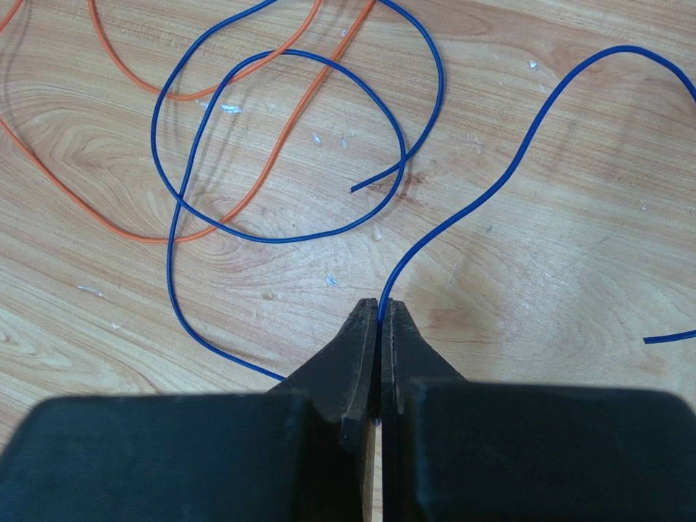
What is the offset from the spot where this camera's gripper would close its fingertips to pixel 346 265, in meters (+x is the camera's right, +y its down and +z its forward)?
(-0.009, -0.015, 0.034)

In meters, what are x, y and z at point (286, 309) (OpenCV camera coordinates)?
(-0.025, 0.019, 0.191)

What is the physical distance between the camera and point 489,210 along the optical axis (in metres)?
0.167

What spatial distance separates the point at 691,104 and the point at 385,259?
0.117m

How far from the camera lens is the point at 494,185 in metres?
0.166

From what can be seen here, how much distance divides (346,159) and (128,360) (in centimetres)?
13.1

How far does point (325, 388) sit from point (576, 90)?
13.9cm

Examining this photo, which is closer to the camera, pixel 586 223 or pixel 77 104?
pixel 586 223

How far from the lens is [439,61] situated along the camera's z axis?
0.545 ft

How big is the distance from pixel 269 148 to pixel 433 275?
82mm

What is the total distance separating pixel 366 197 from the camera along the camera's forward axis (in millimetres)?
179

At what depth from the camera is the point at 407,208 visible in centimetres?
17.5

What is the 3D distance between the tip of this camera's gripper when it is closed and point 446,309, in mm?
38

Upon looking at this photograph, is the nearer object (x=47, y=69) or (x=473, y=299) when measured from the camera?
(x=473, y=299)

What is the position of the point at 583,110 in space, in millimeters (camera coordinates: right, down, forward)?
(82, -52, 156)

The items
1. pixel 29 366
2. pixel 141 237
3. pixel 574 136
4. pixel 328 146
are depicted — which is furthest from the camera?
pixel 29 366

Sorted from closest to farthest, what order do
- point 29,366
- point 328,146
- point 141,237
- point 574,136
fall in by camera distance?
point 574,136 < point 328,146 < point 141,237 < point 29,366

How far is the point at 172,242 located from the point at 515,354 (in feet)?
0.477

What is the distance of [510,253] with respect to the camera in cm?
16.7

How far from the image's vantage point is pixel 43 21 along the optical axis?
8.19 inches

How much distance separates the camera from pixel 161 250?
20.3 centimetres

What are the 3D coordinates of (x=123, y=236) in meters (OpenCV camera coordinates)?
(-0.096, -0.011, 0.207)

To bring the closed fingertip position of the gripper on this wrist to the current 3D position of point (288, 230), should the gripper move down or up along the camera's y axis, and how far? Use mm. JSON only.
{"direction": "up", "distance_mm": 29}

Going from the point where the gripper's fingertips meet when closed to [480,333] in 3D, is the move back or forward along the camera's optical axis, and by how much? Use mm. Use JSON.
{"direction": "forward", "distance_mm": 23}

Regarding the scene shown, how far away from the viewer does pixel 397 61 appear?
17.1 centimetres

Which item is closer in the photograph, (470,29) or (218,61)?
(470,29)

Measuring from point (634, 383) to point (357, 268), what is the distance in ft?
0.357
